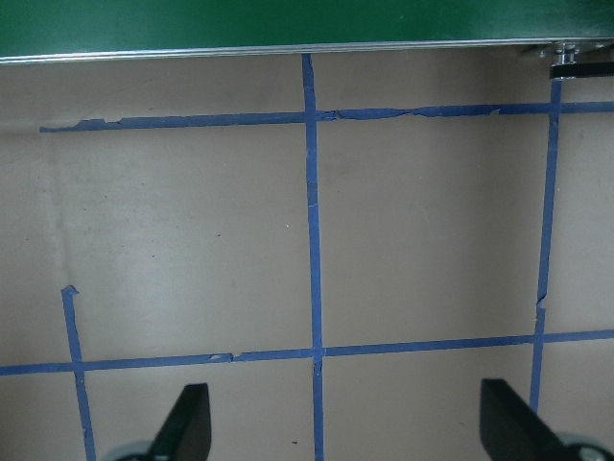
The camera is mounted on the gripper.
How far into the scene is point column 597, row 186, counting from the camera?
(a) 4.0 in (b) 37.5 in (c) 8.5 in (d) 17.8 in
(d) 17.8 in
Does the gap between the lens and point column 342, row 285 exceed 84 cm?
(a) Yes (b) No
(b) No
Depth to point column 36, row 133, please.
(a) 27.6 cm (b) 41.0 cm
(b) 41.0 cm
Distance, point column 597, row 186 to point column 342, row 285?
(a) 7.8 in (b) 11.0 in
(b) 11.0 in
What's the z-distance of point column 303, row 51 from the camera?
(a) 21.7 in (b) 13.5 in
(b) 13.5 in
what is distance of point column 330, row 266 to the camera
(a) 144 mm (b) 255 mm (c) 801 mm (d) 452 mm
(d) 452 mm
